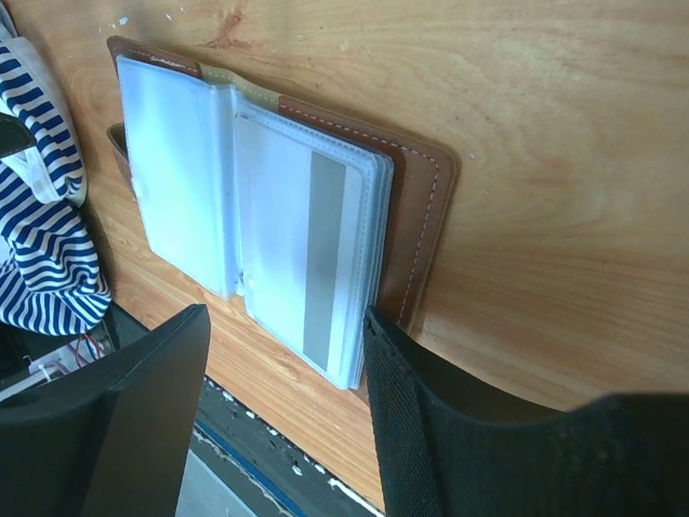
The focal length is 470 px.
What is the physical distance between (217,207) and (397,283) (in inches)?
3.00

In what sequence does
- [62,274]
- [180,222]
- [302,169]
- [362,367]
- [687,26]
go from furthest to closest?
[62,274] > [180,222] > [362,367] > [302,169] > [687,26]

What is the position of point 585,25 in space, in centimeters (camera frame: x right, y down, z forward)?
(4.3, -4.2, 8.8)

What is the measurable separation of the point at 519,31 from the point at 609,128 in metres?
0.03

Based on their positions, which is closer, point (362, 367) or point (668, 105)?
point (668, 105)

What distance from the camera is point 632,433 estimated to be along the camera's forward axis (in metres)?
0.03

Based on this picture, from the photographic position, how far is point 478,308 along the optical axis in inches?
5.15

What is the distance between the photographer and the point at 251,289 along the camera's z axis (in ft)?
0.62

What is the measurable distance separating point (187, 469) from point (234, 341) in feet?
0.88

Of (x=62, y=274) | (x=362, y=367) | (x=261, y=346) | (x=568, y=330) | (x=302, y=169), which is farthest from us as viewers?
(x=62, y=274)

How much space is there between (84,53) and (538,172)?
233mm

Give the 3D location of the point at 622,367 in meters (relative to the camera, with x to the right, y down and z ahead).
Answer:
(0.062, 0.025, 0.111)

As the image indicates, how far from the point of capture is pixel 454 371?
0.308 ft

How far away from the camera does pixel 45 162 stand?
0.830ft

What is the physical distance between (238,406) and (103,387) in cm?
22.2

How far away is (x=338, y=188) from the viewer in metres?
0.13

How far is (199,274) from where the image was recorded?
207 millimetres

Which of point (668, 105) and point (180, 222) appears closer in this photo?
point (668, 105)

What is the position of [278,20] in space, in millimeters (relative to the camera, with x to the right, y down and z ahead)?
(-19, -70, 134)

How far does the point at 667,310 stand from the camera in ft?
0.33

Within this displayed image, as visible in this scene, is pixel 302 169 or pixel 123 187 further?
pixel 123 187

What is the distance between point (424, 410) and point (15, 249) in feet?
1.06

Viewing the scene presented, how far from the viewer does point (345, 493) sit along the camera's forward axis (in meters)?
0.24
